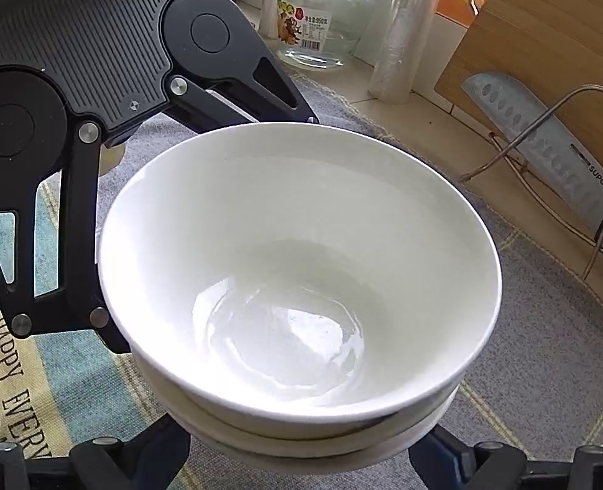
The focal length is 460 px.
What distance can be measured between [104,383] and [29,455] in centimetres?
5.6

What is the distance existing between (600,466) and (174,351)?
4.27 inches

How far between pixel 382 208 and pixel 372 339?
0.043m

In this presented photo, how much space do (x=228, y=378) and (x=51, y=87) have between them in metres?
0.111

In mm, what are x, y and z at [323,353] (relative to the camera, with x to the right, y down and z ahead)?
(7, 34, 141)

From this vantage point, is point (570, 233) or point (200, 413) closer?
point (200, 413)

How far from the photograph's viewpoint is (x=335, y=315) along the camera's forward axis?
0.151 metres

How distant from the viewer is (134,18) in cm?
14.9

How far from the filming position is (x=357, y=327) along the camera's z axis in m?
0.148

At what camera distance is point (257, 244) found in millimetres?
159

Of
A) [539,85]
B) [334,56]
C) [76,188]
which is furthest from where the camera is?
[334,56]

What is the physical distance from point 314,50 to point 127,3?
41.0 centimetres

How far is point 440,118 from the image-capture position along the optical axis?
0.504 m

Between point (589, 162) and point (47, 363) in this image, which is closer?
point (47, 363)

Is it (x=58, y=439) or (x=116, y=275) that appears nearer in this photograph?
(x=116, y=275)

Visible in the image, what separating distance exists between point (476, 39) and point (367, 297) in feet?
1.117

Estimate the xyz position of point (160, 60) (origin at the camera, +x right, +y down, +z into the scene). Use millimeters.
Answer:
(-52, -70, 158)

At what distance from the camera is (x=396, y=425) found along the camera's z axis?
9.2cm

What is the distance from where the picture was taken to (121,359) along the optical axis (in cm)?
23.0

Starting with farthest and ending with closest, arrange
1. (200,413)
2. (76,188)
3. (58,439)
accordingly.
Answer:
(58,439) → (76,188) → (200,413)

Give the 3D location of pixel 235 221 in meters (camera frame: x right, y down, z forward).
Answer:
(-0.022, -0.008, 0.155)

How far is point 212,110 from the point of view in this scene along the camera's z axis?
17.3cm

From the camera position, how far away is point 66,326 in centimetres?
14.1
